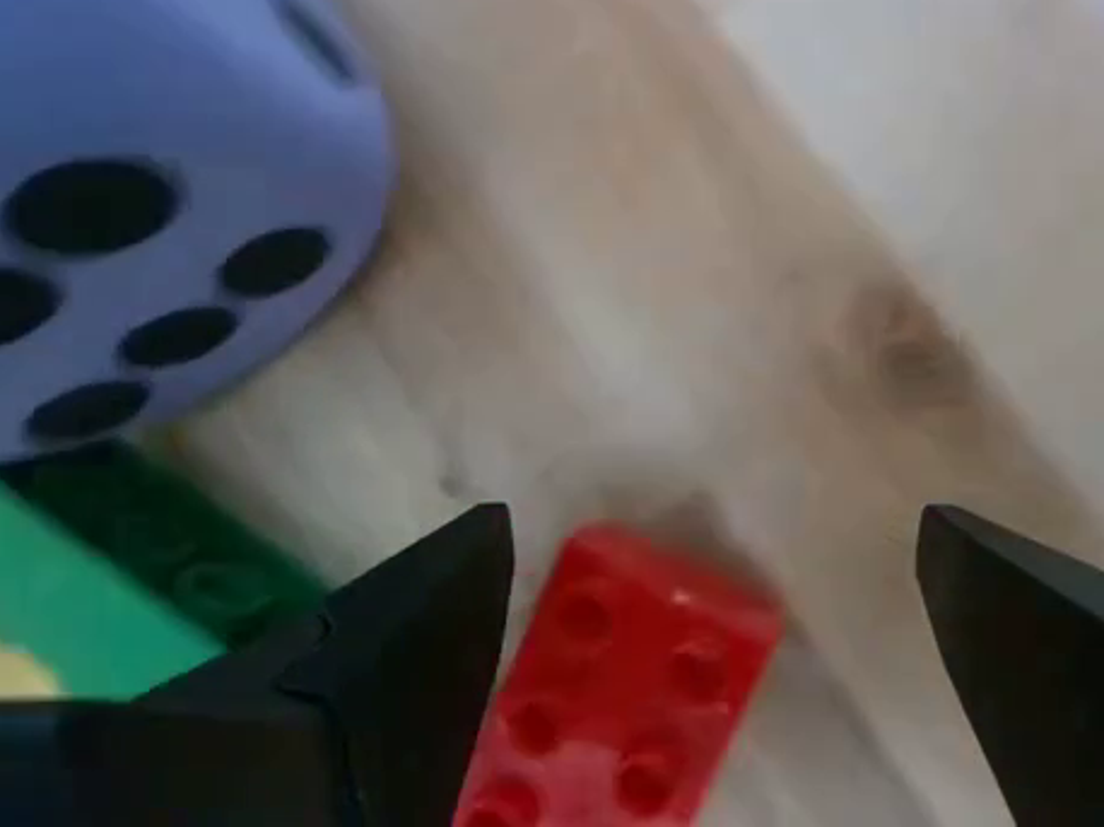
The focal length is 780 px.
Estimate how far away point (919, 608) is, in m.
0.11
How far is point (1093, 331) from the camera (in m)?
0.11
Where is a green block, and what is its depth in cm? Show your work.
Location: (47, 572)
Edge pixels: (30, 651), (163, 470)
Apparent size = sqrt((163 - 30)^2 + (651 - 470)^2) = 225 px
Real size ≈ 3.4 cm
Depth = focal length * real size / apparent size = 780 * 3.4 / 225 = 11.8 cm
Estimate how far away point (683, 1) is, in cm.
12.3
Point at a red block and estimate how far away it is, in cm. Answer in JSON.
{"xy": [613, 681], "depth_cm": 10.3}
